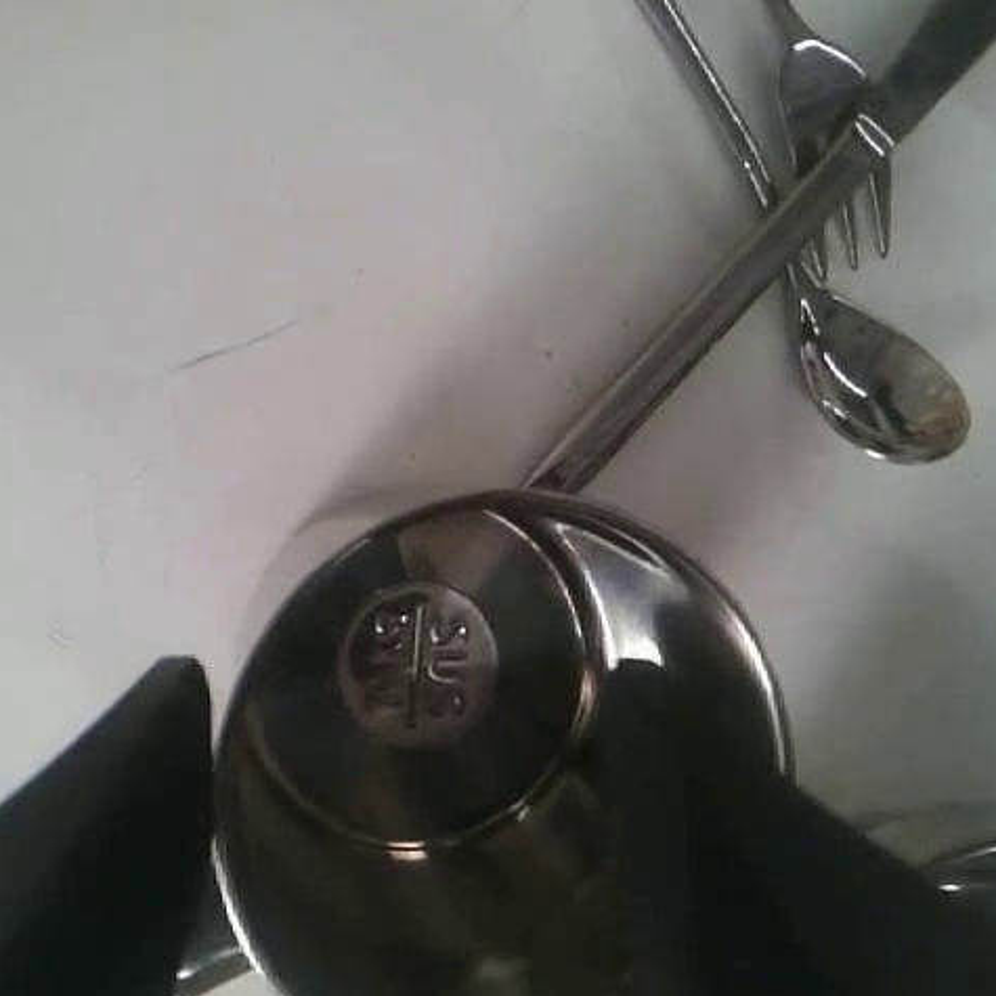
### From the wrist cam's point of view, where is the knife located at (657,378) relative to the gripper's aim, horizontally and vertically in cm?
5.6 to the right, then 0.8 up

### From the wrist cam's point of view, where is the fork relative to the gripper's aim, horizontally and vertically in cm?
9.4 to the right, then 6.8 up

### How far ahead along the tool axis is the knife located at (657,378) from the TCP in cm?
11.9

